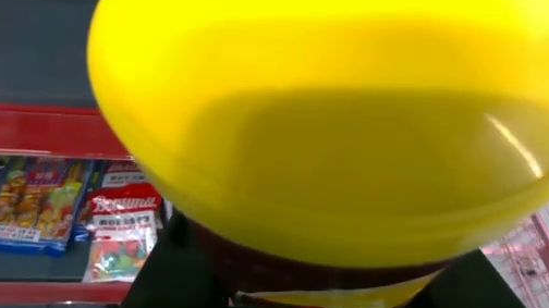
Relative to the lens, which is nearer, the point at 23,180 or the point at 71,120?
the point at 71,120

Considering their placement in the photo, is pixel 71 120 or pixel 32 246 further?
pixel 32 246

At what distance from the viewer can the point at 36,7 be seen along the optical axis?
34.3cm

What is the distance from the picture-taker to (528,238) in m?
0.534

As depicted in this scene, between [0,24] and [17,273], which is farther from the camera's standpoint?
[17,273]

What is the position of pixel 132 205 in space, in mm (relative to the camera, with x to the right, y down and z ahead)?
(-247, 90, 622)

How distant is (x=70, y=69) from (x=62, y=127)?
0.055 meters

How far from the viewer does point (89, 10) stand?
0.349 metres

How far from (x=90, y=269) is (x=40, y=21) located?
0.416 meters

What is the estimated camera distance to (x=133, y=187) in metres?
0.650

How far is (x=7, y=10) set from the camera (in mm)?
337

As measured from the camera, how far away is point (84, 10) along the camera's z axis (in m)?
0.347

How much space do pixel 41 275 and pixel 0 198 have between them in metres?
0.160

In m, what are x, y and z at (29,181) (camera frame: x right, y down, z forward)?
(-0.440, 0.049, 0.643)

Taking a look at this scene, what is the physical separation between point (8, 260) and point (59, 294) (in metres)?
0.100

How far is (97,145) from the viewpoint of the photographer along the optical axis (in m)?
0.275

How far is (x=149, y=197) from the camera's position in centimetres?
63.1

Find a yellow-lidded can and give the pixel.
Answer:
(350,99)
